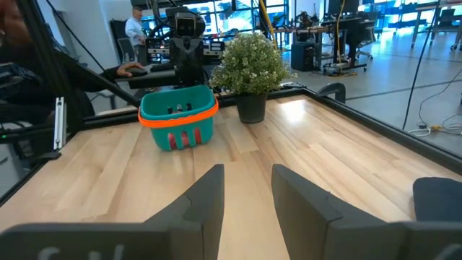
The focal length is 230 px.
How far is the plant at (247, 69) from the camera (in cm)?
52.9
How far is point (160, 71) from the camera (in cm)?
124.4
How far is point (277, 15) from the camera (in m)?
4.575
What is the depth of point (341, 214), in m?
0.061
